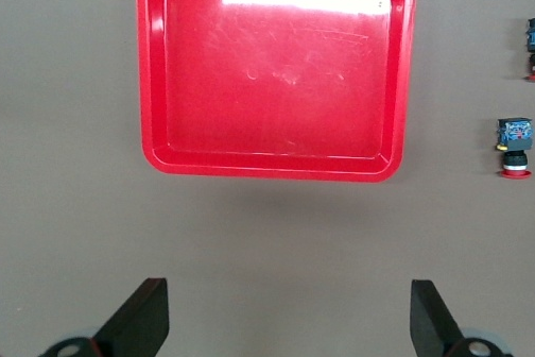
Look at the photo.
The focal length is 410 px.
If the hand keeps moving straight where it points, how far until the fingertips are level with the red tray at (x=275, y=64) in inches? Answer: 14.7 in.
In the wrist cam, what up/down offset separates the end effector's pointing axis from the red tray in inches? Answer: Up by 4.6 in.
Give me the side offset to the red tray, measured from the fingertips. I need it in inches. Answer: Left by 1.7 in.
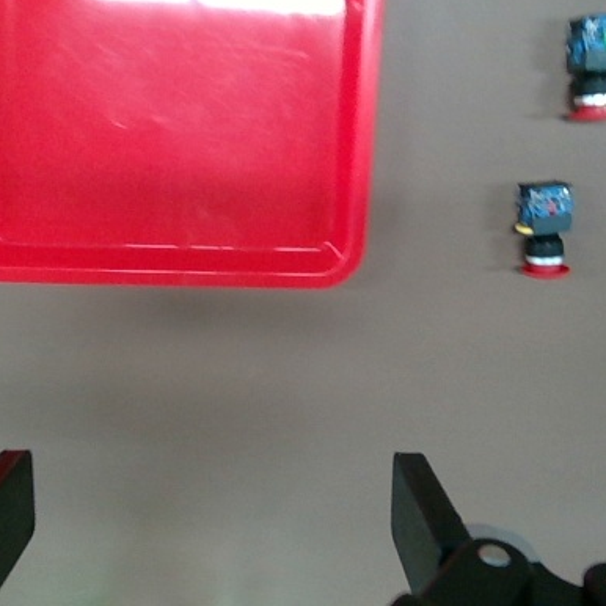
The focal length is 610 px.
If the hand keeps moving straight where it points, how far until the fingertips are level with the red tray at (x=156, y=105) in inches? Answer: 13.0 in.
In the wrist cam, what up/down offset separates the end effector's pointing axis from the red tray in inches? Answer: Up by 5.4 in.
Give me the side offset to the red tray, measured from the fingertips. I need it in inches. Answer: Left by 2.6 in.
